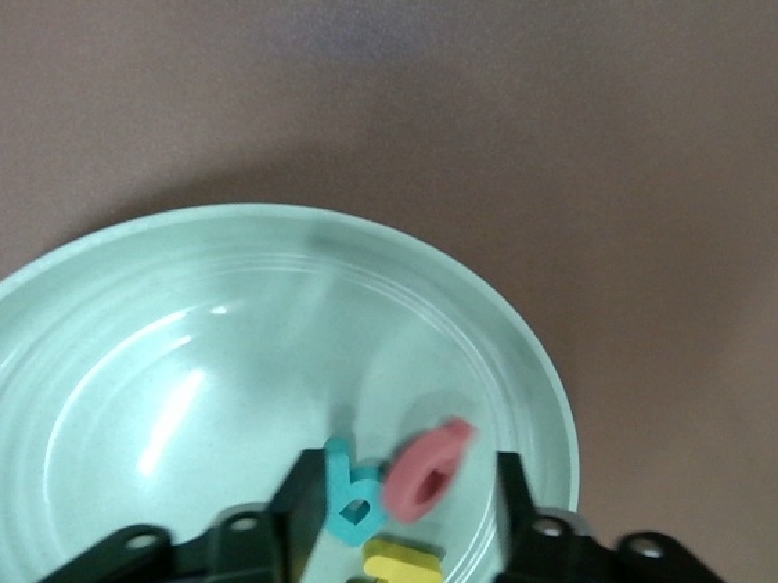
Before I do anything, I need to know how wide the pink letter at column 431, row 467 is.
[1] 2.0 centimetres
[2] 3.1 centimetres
1
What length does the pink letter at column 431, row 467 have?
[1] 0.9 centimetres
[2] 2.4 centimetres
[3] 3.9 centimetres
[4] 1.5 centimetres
3
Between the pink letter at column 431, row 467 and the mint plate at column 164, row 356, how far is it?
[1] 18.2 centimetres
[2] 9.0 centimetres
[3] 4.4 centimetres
2
